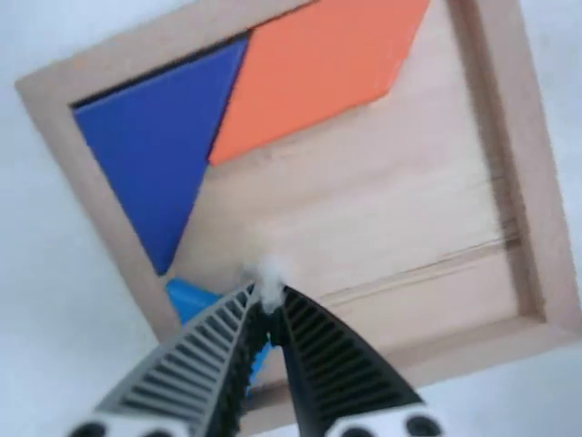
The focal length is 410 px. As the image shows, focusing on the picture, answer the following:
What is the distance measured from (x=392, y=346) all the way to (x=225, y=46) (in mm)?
100

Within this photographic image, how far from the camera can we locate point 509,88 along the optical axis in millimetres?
102

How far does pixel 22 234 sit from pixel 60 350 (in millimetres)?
39

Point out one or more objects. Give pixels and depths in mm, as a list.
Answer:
- orange parallelogram [318,64]: 97 mm
- dark blue triangle [154,154]: 105 mm

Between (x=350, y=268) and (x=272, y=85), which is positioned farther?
(x=350, y=268)

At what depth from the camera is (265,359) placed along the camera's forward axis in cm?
13.2

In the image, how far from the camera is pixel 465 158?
11.0cm

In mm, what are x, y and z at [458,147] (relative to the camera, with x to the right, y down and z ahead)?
(47, -17, 109)

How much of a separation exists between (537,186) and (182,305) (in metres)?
0.104

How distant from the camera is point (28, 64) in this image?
0.099 meters

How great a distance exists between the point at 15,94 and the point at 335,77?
7.8cm

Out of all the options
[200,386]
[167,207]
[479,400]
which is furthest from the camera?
[479,400]

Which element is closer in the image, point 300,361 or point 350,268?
point 300,361

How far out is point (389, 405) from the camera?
0.281ft

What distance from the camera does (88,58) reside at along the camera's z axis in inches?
3.87

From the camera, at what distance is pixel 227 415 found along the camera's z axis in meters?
0.089

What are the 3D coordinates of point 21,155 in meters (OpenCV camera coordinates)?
(-0.067, -0.015, 0.107)

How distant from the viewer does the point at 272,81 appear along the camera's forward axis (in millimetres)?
98
